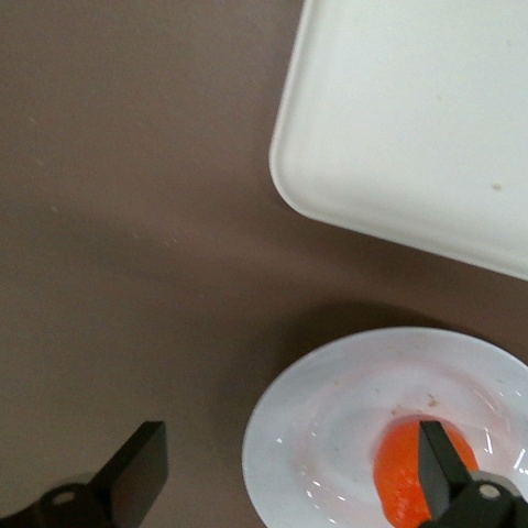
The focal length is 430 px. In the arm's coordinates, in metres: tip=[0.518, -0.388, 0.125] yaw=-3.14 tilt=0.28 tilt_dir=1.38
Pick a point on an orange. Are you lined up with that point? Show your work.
Orange: pixel (396, 484)
Where the gripper would land: (315, 289)
Error right in the picture ≈ 0.055 m
Error up in the picture ≈ -0.120 m
Picture right, in the arm's axes = (cos(yaw), sin(yaw)) = (cos(-3.14), sin(-3.14)) = (-1.000, -0.002)
Picture up, in the arm's axes = (-sin(yaw), cos(yaw)) = (0.002, -1.000)
Move = error right * picture right + error up * picture up = 0.055 * (-1.000, -0.002) + (-0.120) * (0.002, -1.000) = (-0.055, 0.120) m
Goal = tip + move = (0.518, -0.388) + (-0.055, 0.120) = (0.463, -0.268) m
Length of the move = sqrt((-0.055)^2 + 0.120^2) = 0.132 m
Lined up (within 0.02 m)? 0.132 >= 0.02, so no
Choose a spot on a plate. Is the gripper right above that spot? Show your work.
Plate: pixel (328, 430)
Where the gripper would land: (315, 289)
Error right in the picture ≈ 0.008 m
Error up in the picture ≈ -0.111 m
Picture right, in the arm's axes = (cos(yaw), sin(yaw)) = (cos(-3.14), sin(-3.14)) = (-1.000, -0.002)
Picture up, in the arm's axes = (-sin(yaw), cos(yaw)) = (0.002, -1.000)
Move = error right * picture right + error up * picture up = 0.008 * (-1.000, -0.002) + (-0.111) * (0.002, -1.000) = (-0.008, 0.111) m
Goal = tip + move = (0.518, -0.388) + (-0.008, 0.111) = (0.510, -0.277) m
Length of the move = sqrt((-0.008)^2 + 0.111^2) = 0.111 m
Lined up (within 0.02 m)? 0.111 >= 0.02, so no
